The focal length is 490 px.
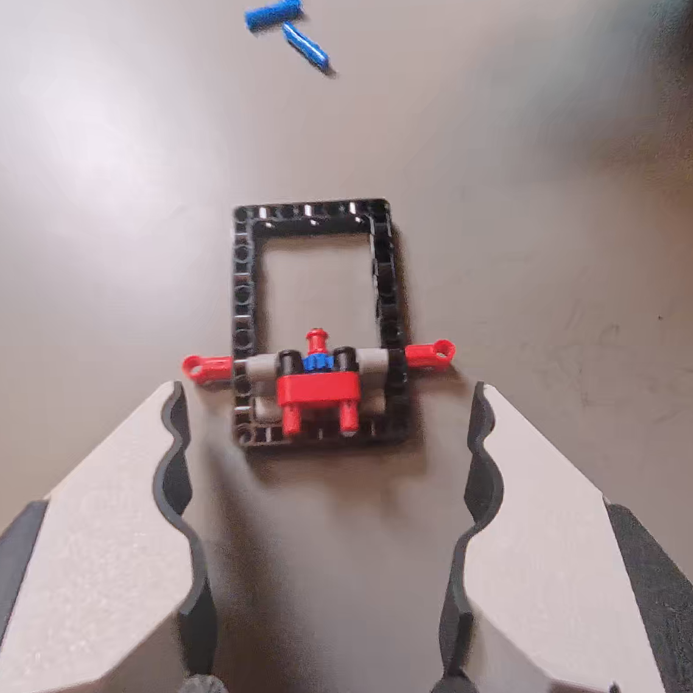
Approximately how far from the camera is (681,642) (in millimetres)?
62

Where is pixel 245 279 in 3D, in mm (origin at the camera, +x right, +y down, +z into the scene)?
(-36, -21, 176)

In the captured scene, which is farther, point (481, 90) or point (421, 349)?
point (481, 90)

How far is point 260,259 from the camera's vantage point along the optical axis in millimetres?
185

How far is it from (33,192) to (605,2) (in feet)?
0.804

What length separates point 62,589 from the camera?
2.60 inches

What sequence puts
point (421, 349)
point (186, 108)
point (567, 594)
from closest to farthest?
1. point (567, 594)
2. point (421, 349)
3. point (186, 108)

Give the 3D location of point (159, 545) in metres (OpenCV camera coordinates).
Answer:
(-0.031, 0.033, 0.074)

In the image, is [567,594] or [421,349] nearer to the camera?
[567,594]

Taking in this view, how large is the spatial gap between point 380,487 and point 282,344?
0.059m

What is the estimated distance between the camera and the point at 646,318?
0.179 m

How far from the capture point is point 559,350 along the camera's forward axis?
0.173 m

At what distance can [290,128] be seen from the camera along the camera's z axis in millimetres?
209

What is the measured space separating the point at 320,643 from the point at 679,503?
121 mm

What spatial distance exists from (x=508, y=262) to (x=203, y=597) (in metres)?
0.157

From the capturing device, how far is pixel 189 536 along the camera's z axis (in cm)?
7.8

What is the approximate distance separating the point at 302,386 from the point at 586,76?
0.180 meters

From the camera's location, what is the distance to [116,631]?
0.060m

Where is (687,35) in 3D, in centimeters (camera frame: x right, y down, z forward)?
(13.8, -12.3, 23.1)

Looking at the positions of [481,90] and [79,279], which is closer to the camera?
[79,279]

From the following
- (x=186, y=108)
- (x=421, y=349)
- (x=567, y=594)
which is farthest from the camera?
(x=186, y=108)

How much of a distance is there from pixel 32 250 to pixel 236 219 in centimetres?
7.6

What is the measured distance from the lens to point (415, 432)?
0.525 ft
